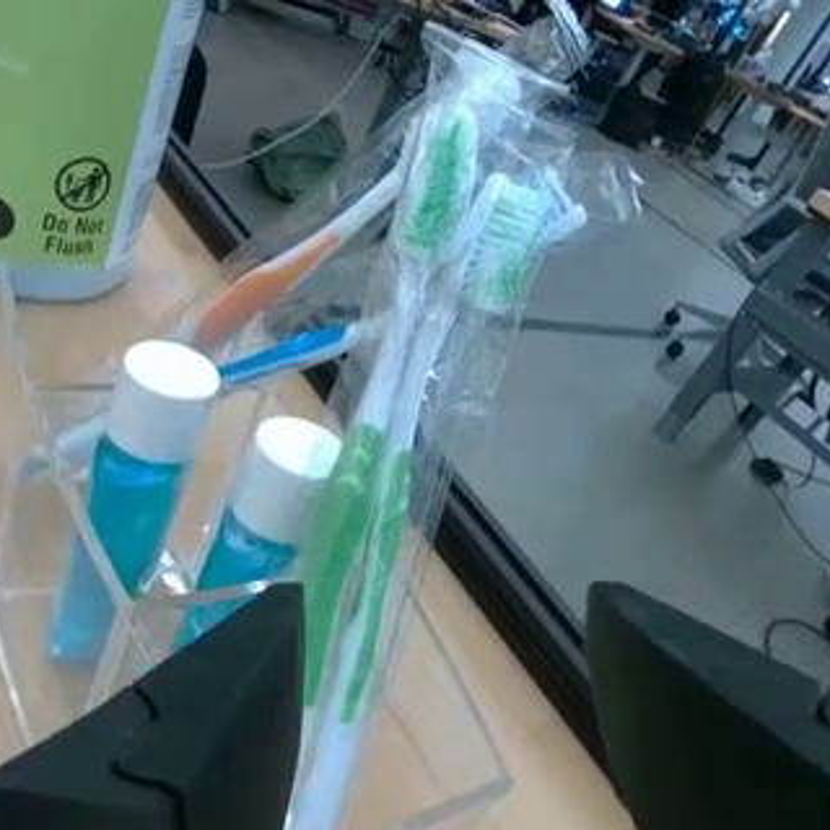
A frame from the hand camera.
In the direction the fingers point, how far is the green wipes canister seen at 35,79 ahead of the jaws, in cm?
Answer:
Approximately 23.4 centimetres.
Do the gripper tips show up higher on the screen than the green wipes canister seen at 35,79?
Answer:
No.
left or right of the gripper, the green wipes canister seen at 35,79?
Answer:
That's left.
